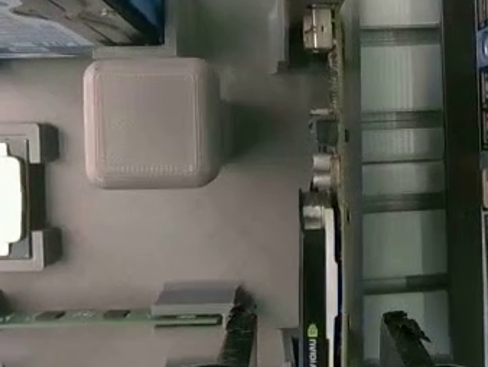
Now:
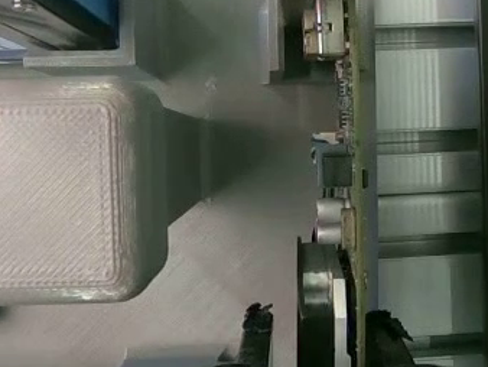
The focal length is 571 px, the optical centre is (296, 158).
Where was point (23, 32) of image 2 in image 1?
[99, 32]
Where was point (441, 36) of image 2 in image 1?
[413, 36]
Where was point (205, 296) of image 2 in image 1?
[225, 242]
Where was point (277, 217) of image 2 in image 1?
[283, 179]
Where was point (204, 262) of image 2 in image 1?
[224, 214]
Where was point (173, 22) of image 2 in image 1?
[201, 24]
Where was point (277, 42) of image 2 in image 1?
[284, 40]
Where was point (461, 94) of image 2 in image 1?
[429, 82]
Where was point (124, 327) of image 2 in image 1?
[161, 266]
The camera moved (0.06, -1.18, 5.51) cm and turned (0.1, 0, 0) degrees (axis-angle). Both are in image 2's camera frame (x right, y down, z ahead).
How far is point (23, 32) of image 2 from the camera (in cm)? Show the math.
Same point in image 1: (99, 32)
Lens distortion: small
Without the rotation = (99, 32) rotated by (-0.1, 0, 0) degrees = (99, 33)
Shift in x = 99 - 23 = 76 px
Pixels from centre = 99 - 296 = -197 px
Depth = (focal length · move right - pixels from centre · move ahead) / shift = (571 · 0.06 - (-197) · 5.51) / 76 = (34.26 - (-1085.47)) / 76 = 1119.73 / 76 = 14.7 cm
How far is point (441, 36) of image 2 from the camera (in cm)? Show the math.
Same point in image 1: (413, 36)
Lens distortion: small
Without the rotation = (413, 36) rotated by (-0.1, 0, 0) degrees = (413, 37)
Shift in x = 413 - 441 = -28 px
Pixels from centre = 413 - 296 = 117 px
Depth = (focal length · move right - pixels from centre · move ahead) / shift = (571 · 0.06 - 117 · 5.51) / (-28) = (34.26 - 644.67) / (-28) = -610.41 / (-28) = 21.8 cm
